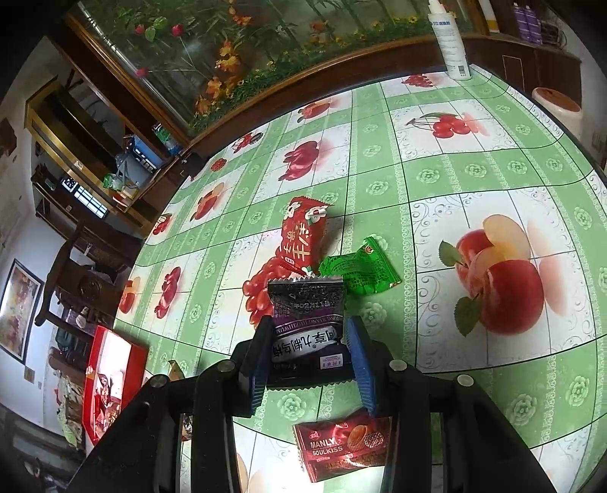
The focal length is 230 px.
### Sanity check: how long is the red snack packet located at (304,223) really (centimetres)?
6.3 centimetres

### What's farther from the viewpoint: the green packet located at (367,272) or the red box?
The red box

